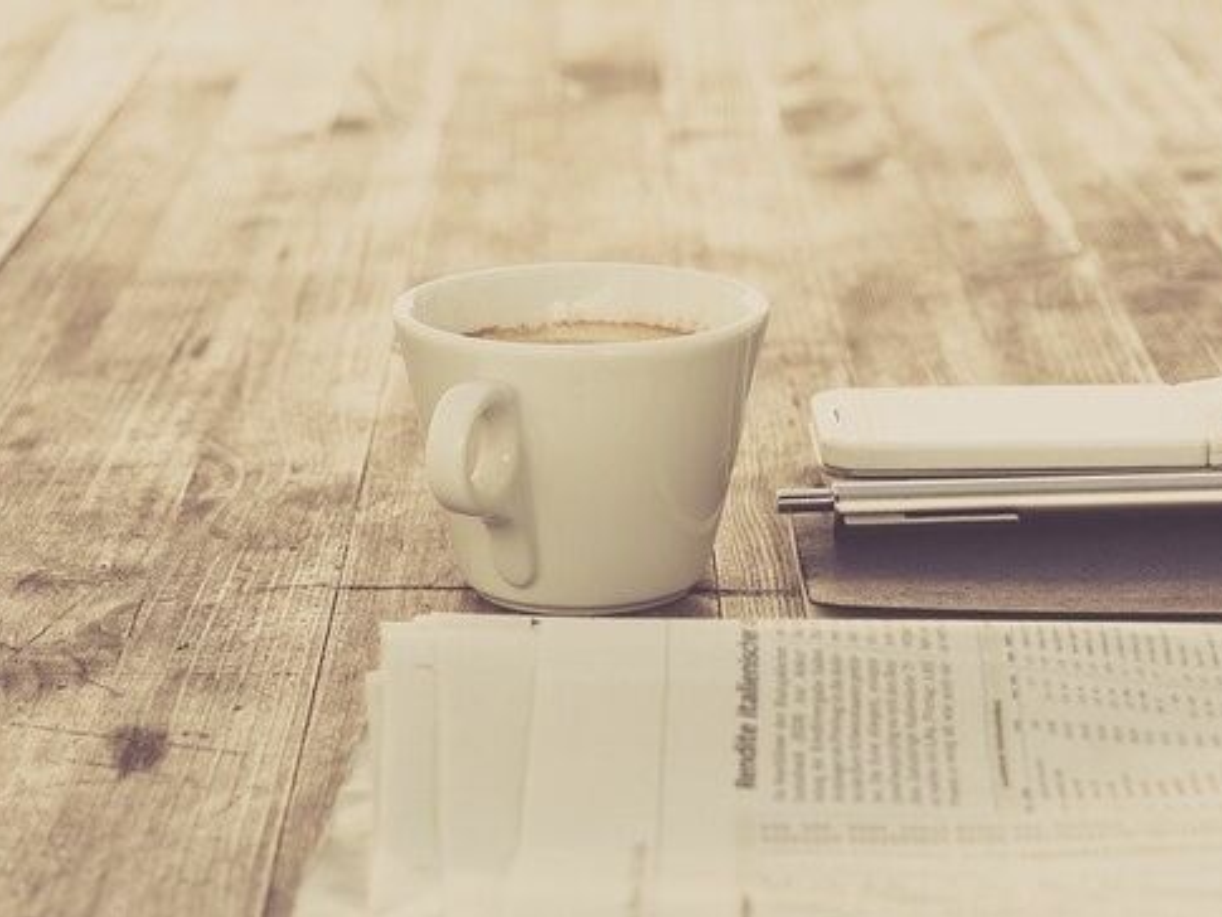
### How far away does the silver pen sit from the point where this was shot?
a: 99.4 cm b: 199.2 cm c: 140.7 cm d: 70.2 cm
d

### Say how far the brown notepad seen at (x=1124, y=565) is from the white ceramic coffee cup seen at (x=580, y=427).
a: 13.4 cm b: 19.6 cm
a

### In this picture, how far from the camera is the brown notepad?
a: 70.0 cm b: 271.3 cm c: 137.8 cm
a

